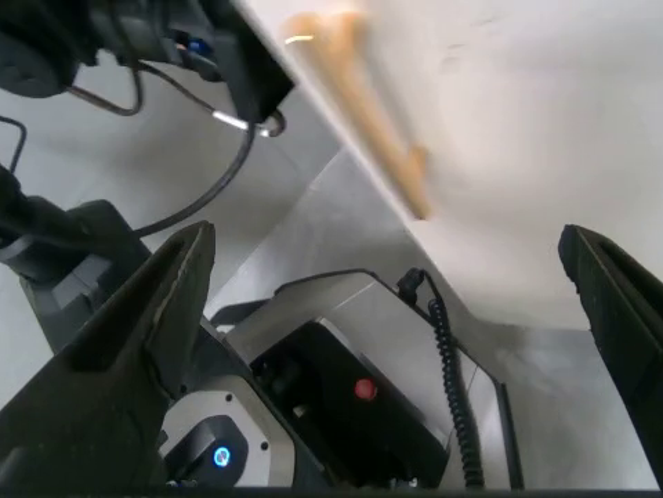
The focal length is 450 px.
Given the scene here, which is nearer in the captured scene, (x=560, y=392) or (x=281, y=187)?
(x=560, y=392)

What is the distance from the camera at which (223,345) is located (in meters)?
0.656

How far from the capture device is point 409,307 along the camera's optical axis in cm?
79.3

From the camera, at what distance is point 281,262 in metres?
0.977

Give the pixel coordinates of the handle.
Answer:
(357, 97)

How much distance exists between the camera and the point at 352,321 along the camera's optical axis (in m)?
0.841

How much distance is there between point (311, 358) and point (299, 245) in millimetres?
268

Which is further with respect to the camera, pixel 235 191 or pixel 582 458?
pixel 235 191

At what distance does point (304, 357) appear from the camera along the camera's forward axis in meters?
0.793

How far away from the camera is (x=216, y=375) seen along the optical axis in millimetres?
622

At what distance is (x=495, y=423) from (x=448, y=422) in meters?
0.073

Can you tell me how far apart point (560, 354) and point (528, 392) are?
0.073 m

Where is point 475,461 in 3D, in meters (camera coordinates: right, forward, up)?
(0.215, 0.664, -0.315)

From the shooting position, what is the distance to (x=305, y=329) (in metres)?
0.815

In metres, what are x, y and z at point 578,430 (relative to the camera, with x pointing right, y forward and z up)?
(0.348, 0.620, -0.256)

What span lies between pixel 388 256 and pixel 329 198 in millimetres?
200

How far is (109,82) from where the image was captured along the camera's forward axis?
689mm
